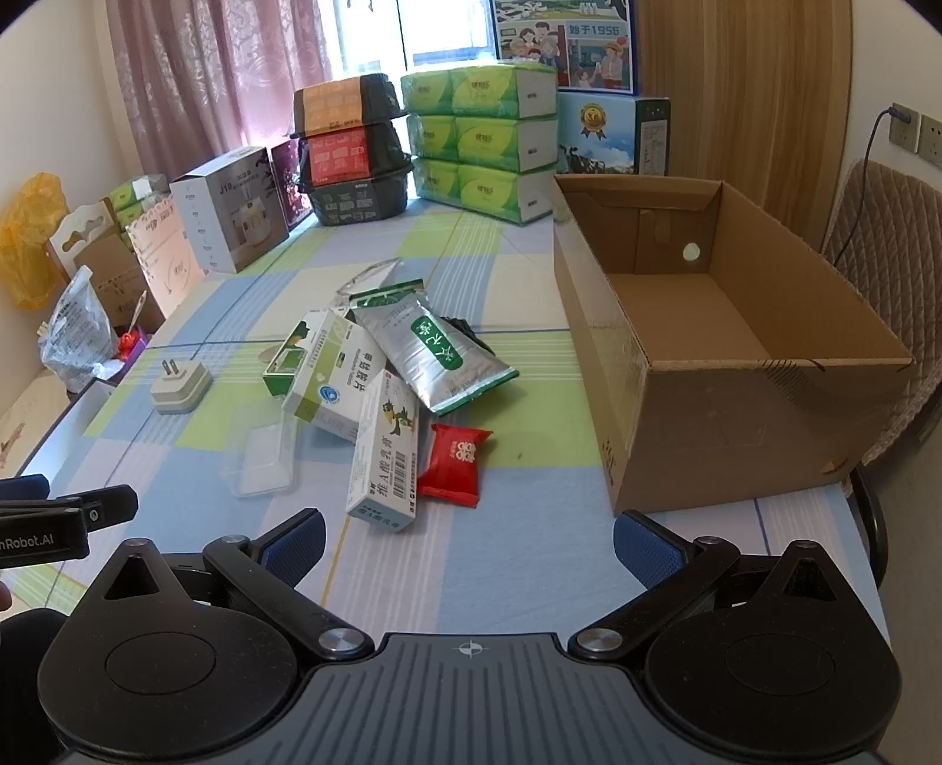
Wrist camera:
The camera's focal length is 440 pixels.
the white carton at (x=381, y=495) width across: 4.3 cm.
the cardboard box at (x=227, y=200) depth value: 55.7 cm.
greater camera distance (the brown box at (x=740, y=373), the white carton at (x=381, y=495)): The white carton.
